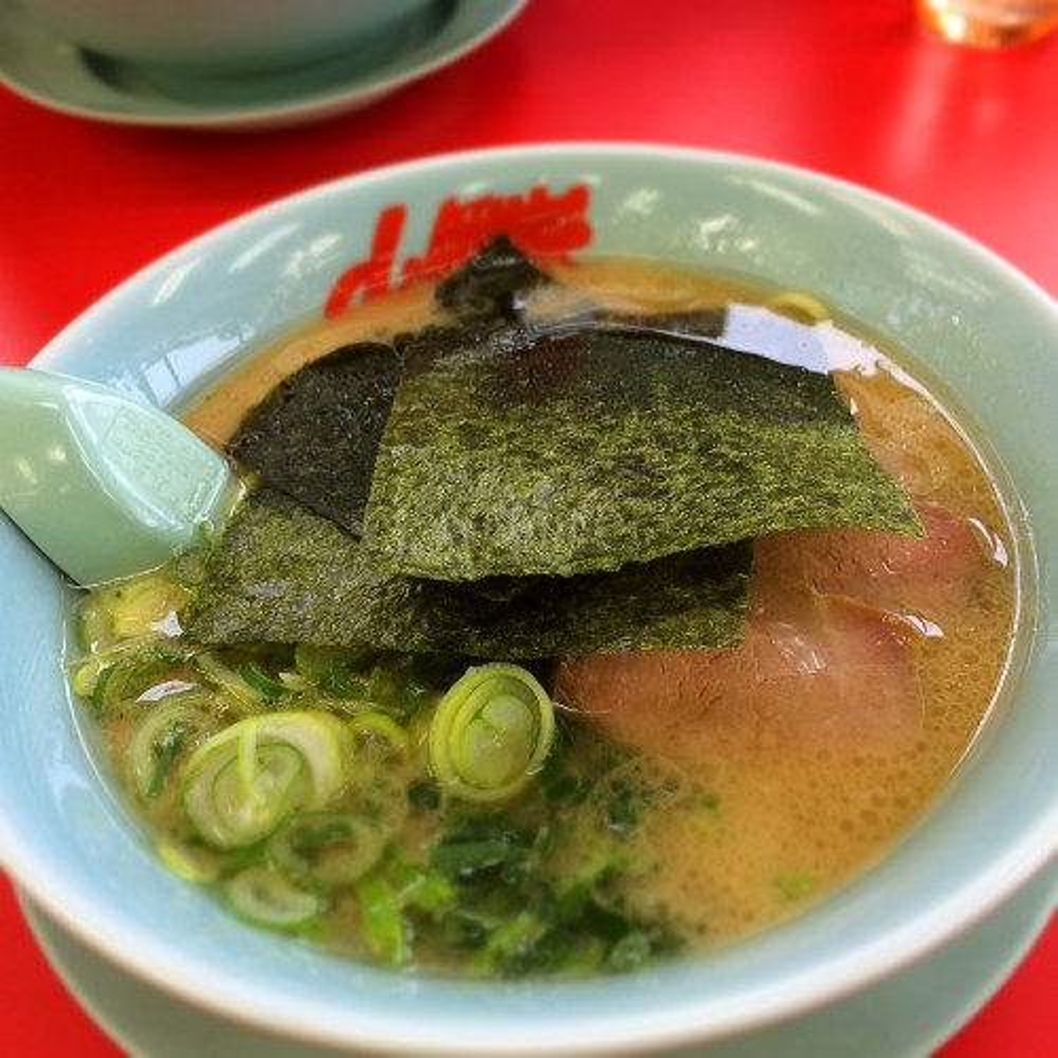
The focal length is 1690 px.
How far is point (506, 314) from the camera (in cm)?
34.8
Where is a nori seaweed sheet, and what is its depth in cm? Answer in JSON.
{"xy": [439, 616], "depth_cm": 28.0}
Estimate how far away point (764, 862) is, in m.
0.255
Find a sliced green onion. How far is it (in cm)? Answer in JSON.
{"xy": [265, 775], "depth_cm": 26.7}
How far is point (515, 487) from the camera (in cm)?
28.8
